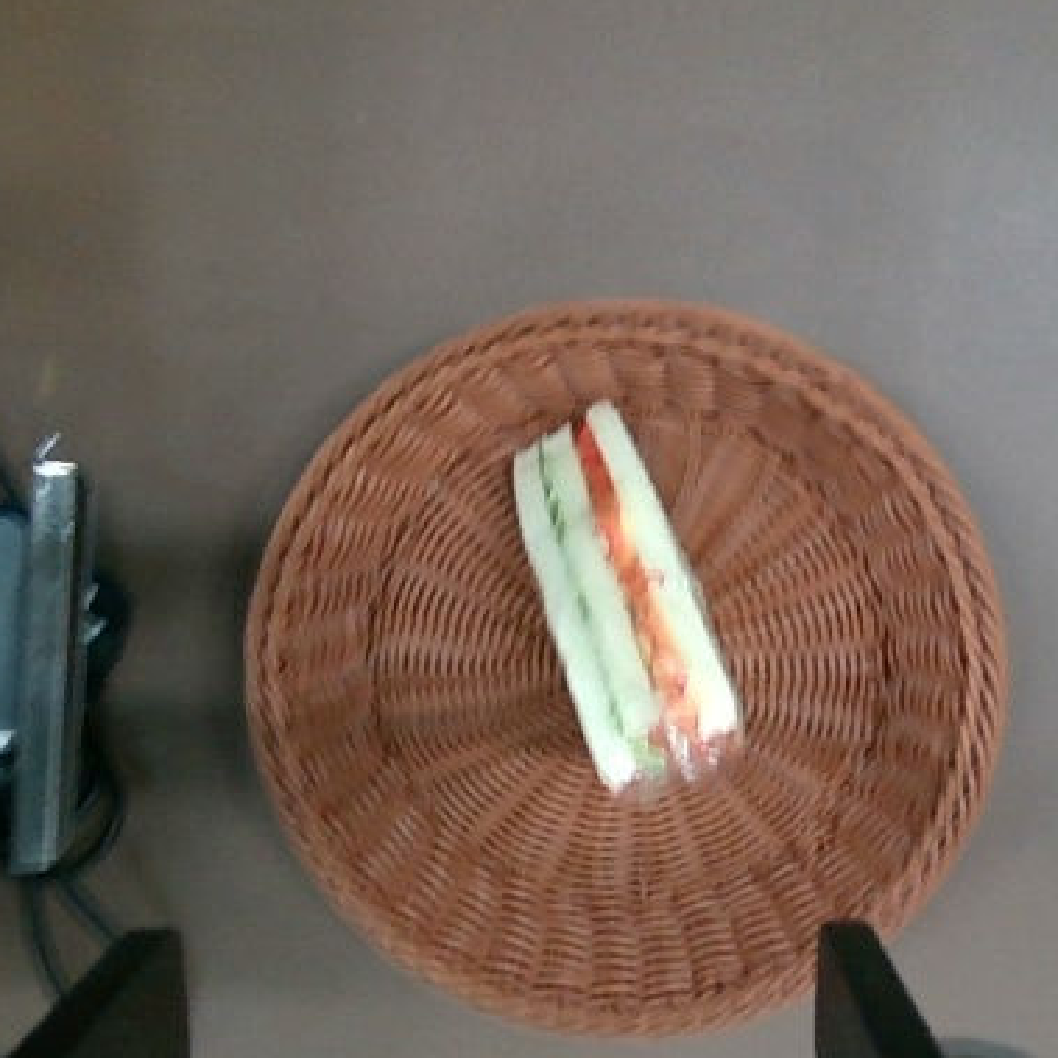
what is distance of the basket to the camera
Tell me briefly.
=> Maybe 45.7 cm.
what is distance of the sandwich to the camera
Tell me briefly.
=> Maybe 37.3 cm.
Does a 70 cm opening suffice to grasp the basket across its width? Yes or no?
=> Yes.
